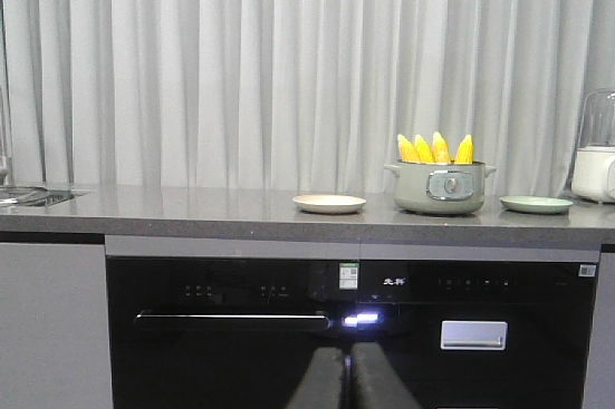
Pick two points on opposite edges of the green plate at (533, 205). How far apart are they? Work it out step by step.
Physical size ~ 17.9 cm
Edges: (502, 205), (570, 205)
Apparent size = 570 - 502 = 68 px
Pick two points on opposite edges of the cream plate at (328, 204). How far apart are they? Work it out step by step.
Physical size ~ 18.0 cm
Edges: (295, 204), (364, 204)
Apparent size = 364 - 295 = 69 px
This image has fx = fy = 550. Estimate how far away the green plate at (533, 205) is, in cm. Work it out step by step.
Distance = focal length * physical size / apparent size = 550 * 17.9 / 68 = 144.8 cm
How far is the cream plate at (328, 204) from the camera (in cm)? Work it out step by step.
Distance = focal length * physical size / apparent size = 550 * 18.0 / 69 = 143.5 cm
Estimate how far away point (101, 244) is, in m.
1.259
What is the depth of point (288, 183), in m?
1.896
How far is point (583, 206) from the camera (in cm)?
171.1
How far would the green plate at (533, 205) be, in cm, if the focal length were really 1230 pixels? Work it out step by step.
Distance = focal length * physical size / apparent size = 1230 * 17.9 / 68 = 323.8 cm
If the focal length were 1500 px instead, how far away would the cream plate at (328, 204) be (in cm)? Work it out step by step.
Distance = focal length * physical size / apparent size = 1500 * 18.0 / 69 = 391.3 cm
